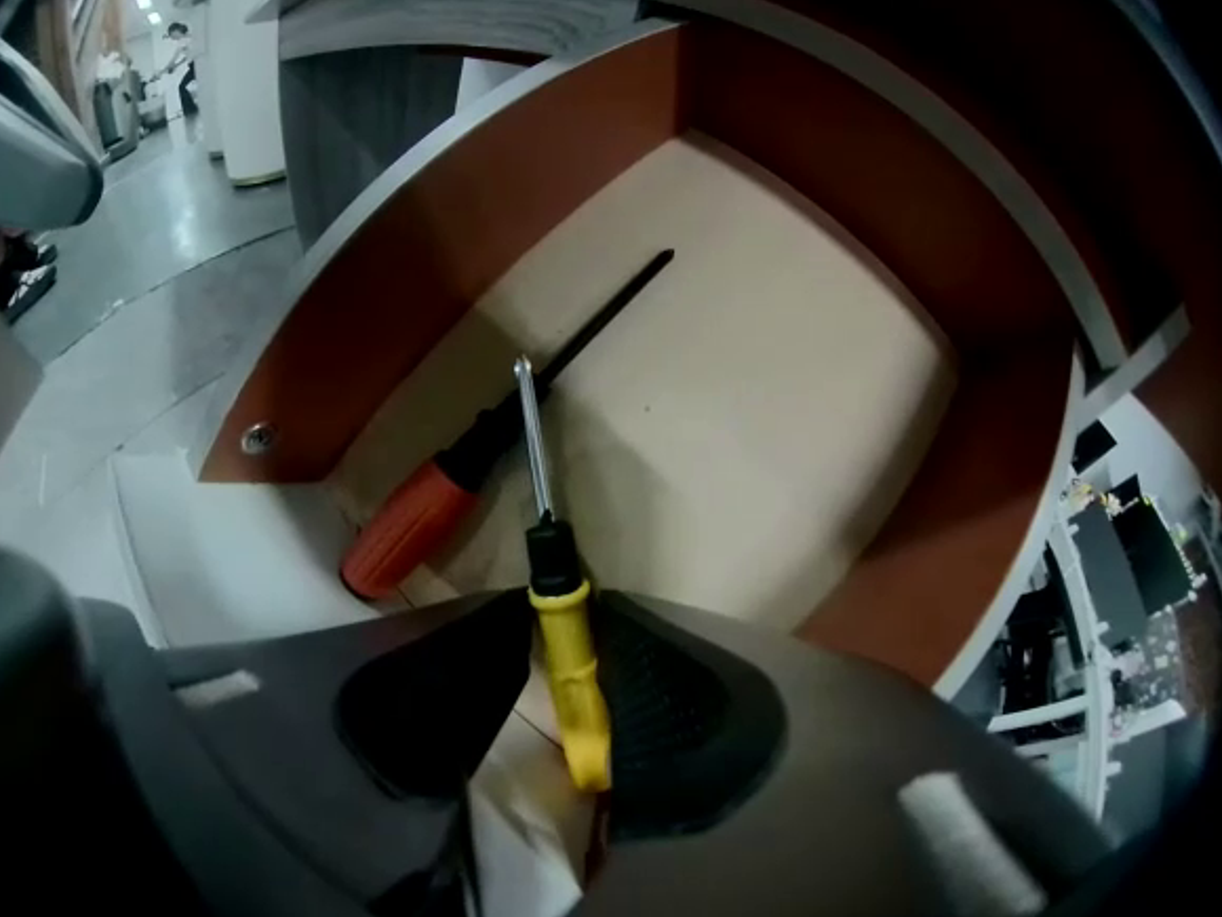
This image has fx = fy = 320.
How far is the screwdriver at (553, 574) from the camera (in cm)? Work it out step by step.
Real span ≈ 1.7 cm
Edges: (531, 578), (581, 571)
Apparent span = √((581 - 531)² + (578 - 571)²) = 50 px
Distance = focal length · real span / apparent span = 320 · 1.7 / 50 = 10.9 cm
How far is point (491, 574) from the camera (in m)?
0.112
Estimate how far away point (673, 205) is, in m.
0.114
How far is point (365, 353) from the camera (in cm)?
10.0
